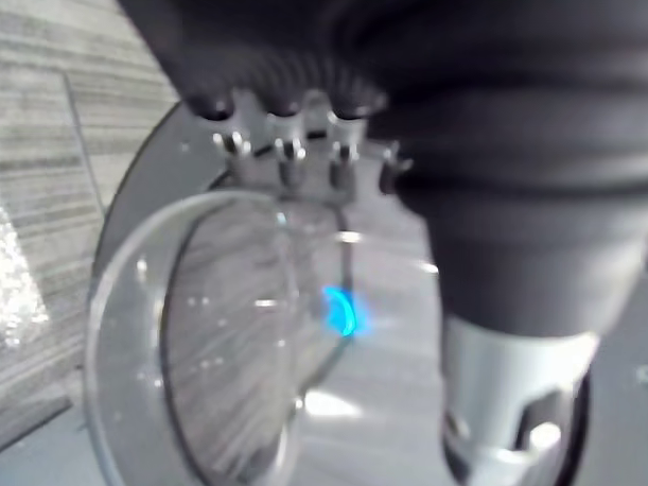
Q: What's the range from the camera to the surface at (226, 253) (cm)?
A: Depth: 18.0 centimetres.
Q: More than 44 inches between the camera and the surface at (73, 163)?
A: no
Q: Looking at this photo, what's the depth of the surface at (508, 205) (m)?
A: Close to 0.048 metres.
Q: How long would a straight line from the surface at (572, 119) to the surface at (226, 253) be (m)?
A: It comes to 0.165 metres.
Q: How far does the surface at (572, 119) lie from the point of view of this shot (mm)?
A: It's 41 millimetres away.
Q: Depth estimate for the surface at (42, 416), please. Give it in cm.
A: Maybe 43.4 centimetres.
